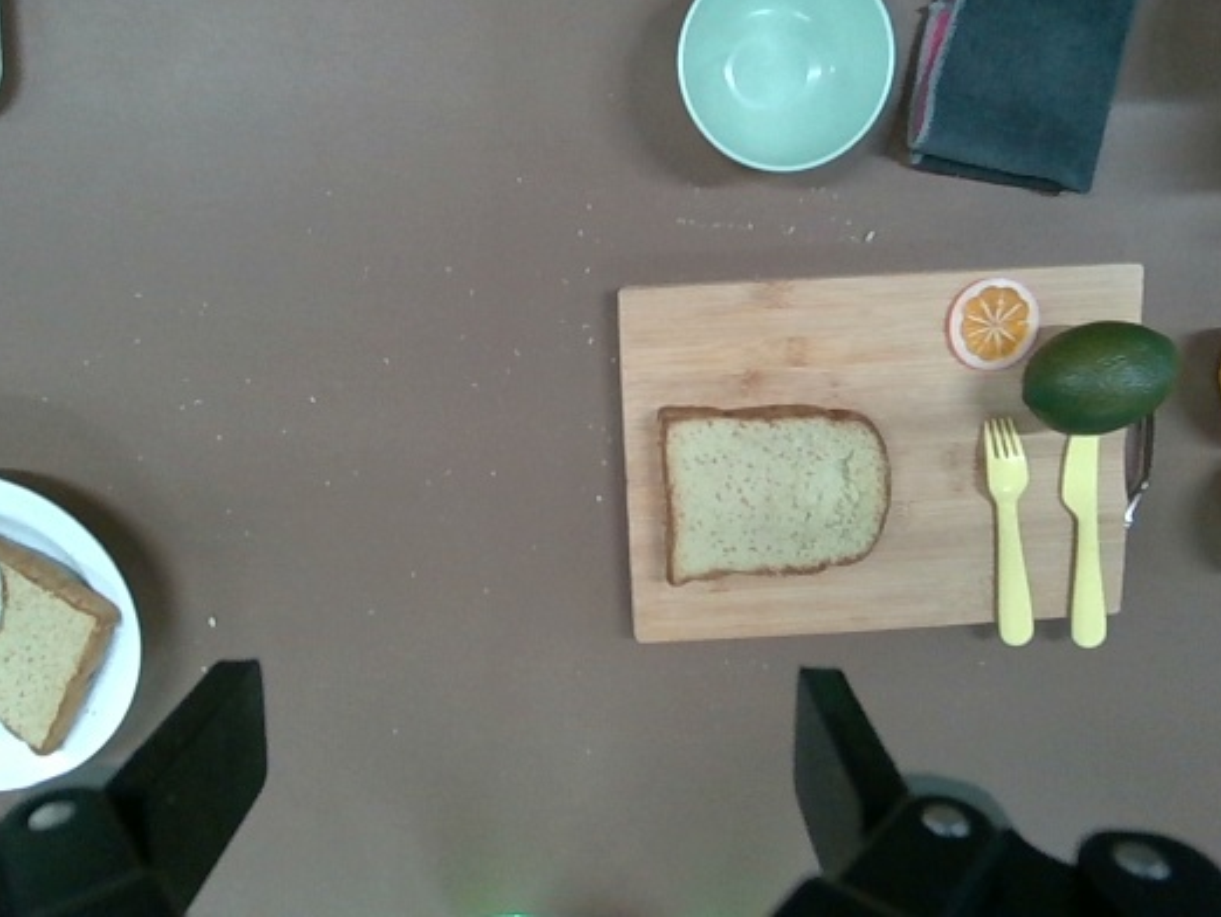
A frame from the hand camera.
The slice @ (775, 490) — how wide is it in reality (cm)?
13.8 centimeters
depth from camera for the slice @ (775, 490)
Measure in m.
0.564 meters
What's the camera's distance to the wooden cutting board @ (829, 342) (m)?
0.565 meters
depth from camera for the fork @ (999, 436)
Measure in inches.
22.5 inches
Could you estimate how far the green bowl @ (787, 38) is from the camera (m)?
0.528 meters
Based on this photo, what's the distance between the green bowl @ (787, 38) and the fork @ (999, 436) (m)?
0.280 meters
